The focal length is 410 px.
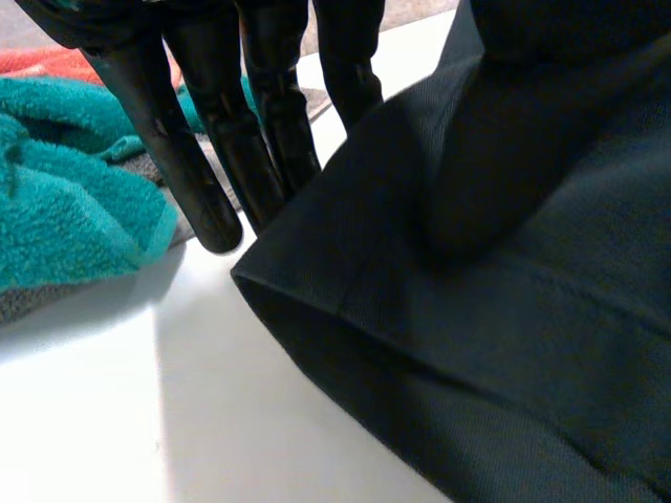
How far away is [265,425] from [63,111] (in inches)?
7.05

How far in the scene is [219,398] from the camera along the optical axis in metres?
0.130

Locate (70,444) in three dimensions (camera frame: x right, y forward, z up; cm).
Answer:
(-8.4, 12.9, -6.0)

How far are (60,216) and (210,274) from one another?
62 millimetres

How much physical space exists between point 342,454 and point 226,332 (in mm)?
66

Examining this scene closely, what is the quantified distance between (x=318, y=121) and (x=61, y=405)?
0.831 feet

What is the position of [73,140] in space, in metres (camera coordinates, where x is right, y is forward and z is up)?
(-0.129, 0.201, 0.056)

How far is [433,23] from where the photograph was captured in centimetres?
60.1

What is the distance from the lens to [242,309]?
0.163m

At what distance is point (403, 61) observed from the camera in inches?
16.96

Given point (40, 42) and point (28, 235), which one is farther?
point (40, 42)

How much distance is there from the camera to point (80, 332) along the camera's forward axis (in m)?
0.170

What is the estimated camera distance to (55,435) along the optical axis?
13.3 cm

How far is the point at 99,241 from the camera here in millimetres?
151

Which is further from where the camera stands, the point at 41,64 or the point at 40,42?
the point at 40,42

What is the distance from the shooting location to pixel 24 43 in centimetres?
49.5

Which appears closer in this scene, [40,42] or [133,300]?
[133,300]

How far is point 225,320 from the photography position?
15.9 cm

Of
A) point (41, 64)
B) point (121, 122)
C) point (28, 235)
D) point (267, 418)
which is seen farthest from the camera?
point (41, 64)

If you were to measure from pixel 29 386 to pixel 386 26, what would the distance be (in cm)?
67.7

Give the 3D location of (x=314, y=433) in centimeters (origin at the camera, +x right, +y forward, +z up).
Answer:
(-0.6, 11.4, -4.9)

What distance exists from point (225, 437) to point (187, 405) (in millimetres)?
20

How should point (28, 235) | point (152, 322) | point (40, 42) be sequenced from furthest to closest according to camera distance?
1. point (40, 42)
2. point (152, 322)
3. point (28, 235)
